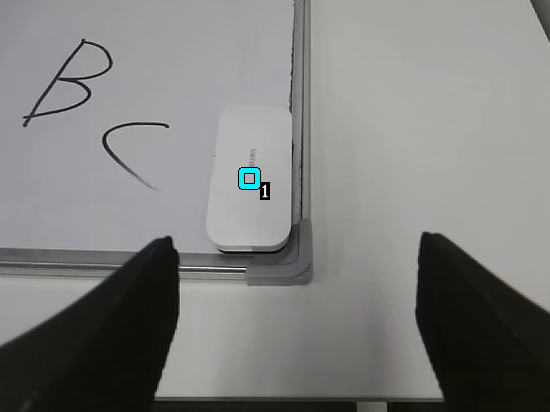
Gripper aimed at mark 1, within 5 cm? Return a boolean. false
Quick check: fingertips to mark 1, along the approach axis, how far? 21.9 cm
